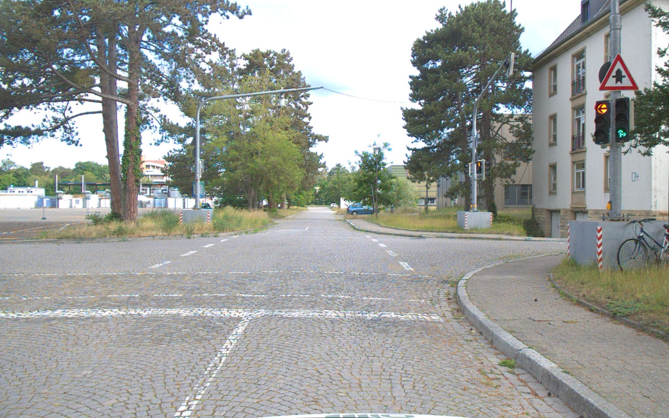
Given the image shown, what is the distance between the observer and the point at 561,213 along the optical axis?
132ft

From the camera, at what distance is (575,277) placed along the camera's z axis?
10082 millimetres

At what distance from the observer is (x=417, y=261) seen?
14.9 metres

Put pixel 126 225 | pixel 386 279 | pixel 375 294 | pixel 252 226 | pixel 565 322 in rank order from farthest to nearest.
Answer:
1. pixel 252 226
2. pixel 126 225
3. pixel 386 279
4. pixel 375 294
5. pixel 565 322

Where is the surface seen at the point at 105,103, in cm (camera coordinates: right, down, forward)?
(-1164, -481, 2790)

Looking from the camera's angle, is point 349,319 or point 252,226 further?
point 252,226

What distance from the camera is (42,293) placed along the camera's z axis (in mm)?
9984

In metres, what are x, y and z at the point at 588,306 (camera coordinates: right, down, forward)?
(3.56, 1.37, 8.05)

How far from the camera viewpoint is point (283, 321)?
7494 millimetres

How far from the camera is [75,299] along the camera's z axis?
362 inches

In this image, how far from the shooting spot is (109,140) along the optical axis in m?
28.1

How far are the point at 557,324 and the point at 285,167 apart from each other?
49.3 metres

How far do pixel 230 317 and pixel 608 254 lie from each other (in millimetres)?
7552

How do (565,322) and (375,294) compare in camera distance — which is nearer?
(565,322)

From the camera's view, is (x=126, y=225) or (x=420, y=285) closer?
(x=420, y=285)

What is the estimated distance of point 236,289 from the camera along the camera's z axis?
32.3 ft

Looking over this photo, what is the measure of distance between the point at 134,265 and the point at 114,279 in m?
2.63

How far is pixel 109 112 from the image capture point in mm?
28009

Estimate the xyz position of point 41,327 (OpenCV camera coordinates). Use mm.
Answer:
(-3810, 1481, 7180)

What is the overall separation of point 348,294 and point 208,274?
3.75 m

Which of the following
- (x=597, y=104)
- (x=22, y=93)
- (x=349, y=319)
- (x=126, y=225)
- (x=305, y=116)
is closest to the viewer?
(x=349, y=319)

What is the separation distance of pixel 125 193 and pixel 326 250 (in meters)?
14.9

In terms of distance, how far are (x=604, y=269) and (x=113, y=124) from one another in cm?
2528
